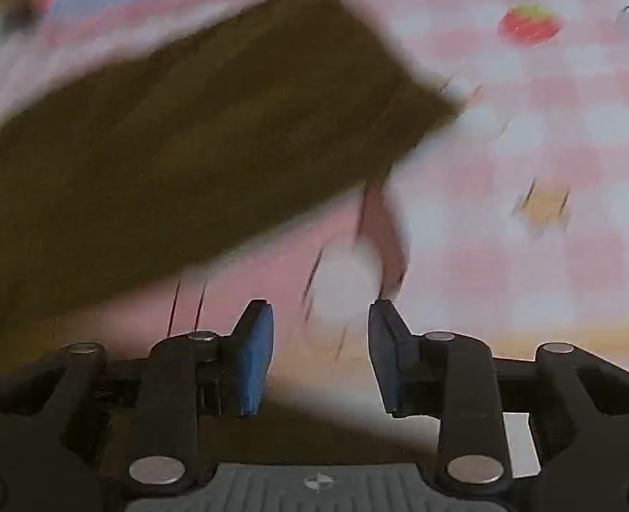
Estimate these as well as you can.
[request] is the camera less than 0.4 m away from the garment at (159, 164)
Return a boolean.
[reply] True
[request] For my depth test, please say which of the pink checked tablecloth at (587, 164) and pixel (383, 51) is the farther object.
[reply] Pixel (383, 51).
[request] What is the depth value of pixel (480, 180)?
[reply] 0.244 m.
